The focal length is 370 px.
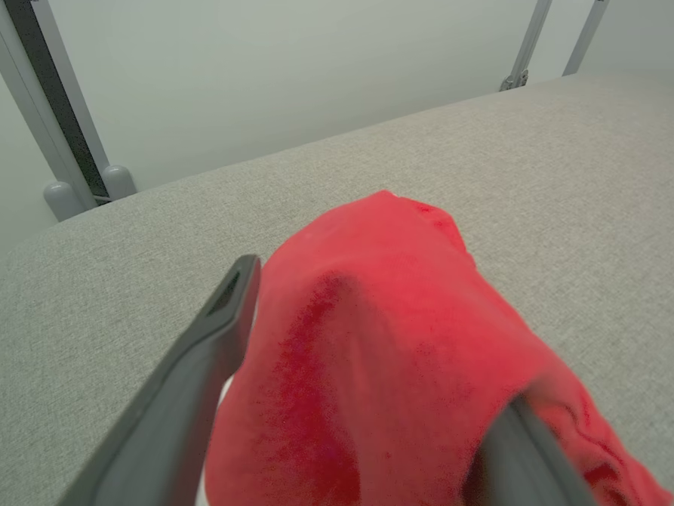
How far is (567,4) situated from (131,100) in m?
1.044

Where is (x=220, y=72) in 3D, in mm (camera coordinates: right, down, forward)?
(-183, -282, 565)

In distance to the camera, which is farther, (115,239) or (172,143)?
(172,143)

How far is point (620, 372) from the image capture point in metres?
0.216

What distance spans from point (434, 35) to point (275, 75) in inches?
15.35

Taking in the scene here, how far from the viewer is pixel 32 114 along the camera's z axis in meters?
0.456

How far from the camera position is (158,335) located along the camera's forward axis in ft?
0.737

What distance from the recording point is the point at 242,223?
0.299 metres

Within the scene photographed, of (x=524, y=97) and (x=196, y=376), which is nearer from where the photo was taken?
(x=196, y=376)

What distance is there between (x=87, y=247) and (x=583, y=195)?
0.435 meters

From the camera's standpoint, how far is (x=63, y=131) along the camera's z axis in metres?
0.495

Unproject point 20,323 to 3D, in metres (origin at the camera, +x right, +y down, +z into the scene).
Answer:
(-0.213, 0.048, 0.239)

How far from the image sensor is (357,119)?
80.4 cm

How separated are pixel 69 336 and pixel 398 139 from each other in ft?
1.175

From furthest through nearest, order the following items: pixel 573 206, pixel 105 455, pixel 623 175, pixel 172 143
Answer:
pixel 172 143, pixel 623 175, pixel 573 206, pixel 105 455

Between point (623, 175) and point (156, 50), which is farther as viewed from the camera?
point (156, 50)

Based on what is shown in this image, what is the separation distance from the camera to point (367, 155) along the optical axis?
1.280 feet

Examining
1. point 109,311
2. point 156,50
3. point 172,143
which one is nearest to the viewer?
point 109,311

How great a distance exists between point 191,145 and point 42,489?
0.541m

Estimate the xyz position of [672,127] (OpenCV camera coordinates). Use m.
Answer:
(0.461, -0.173, 0.487)

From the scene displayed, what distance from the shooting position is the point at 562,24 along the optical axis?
932 millimetres

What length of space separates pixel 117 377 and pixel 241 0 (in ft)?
1.753

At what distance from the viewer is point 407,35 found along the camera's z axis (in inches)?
29.15
